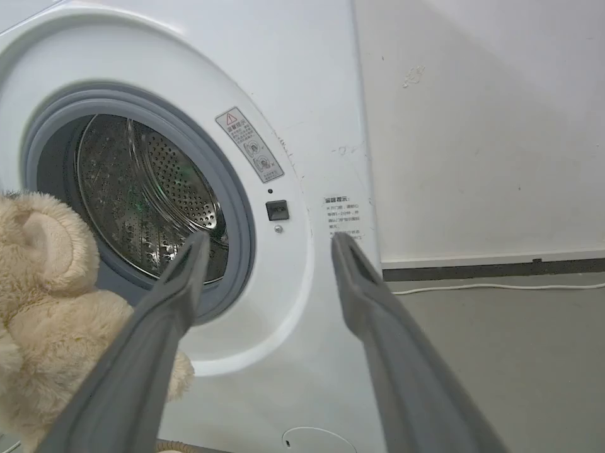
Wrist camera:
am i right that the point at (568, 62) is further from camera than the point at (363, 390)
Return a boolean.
true
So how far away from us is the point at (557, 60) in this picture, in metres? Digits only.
0.657
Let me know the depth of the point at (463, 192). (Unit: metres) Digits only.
0.806
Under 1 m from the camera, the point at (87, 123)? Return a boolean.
true
